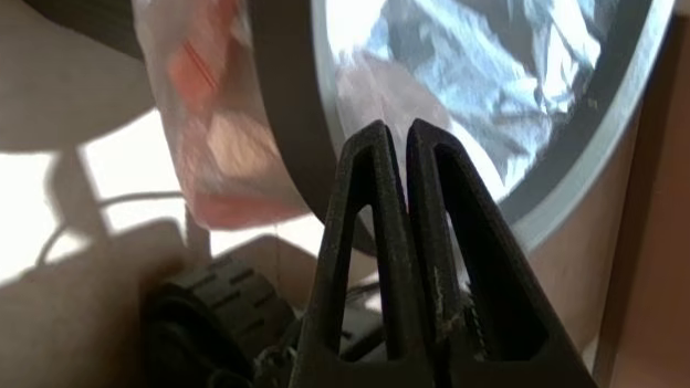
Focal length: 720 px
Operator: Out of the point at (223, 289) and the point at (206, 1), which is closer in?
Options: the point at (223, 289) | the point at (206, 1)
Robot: the point at (206, 1)
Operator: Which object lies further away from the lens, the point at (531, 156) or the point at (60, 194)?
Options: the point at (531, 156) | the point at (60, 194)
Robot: the point at (60, 194)
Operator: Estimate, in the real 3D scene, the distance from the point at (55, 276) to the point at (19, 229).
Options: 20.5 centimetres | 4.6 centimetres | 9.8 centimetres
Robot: 4.6 centimetres
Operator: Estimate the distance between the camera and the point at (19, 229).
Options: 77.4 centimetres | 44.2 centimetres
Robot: 44.2 centimetres
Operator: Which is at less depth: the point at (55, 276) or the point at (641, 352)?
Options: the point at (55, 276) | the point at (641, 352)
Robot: the point at (55, 276)
